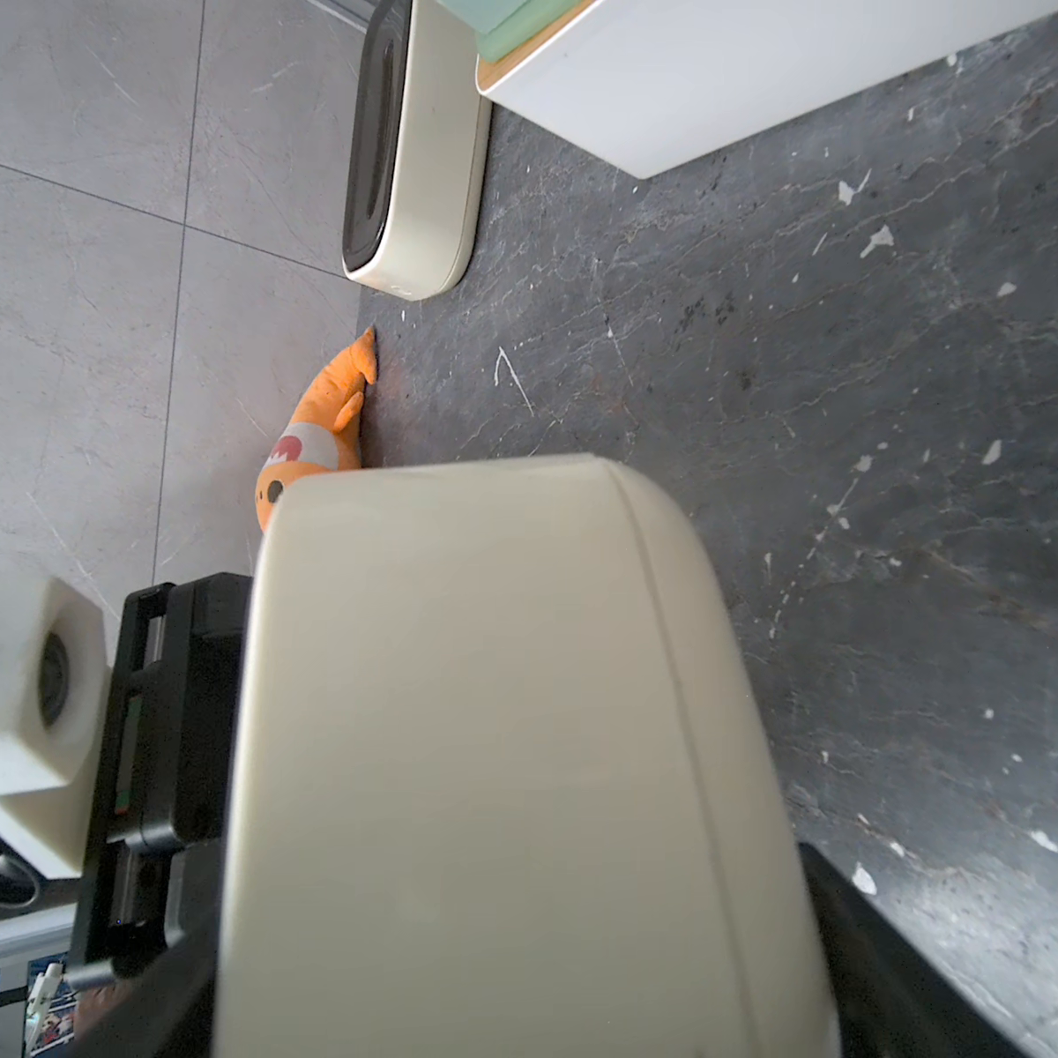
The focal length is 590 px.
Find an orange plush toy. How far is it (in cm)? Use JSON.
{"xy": [319, 438], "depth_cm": 58.0}
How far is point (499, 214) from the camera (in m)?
0.43
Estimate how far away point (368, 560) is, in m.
0.08
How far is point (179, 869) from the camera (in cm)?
16.0
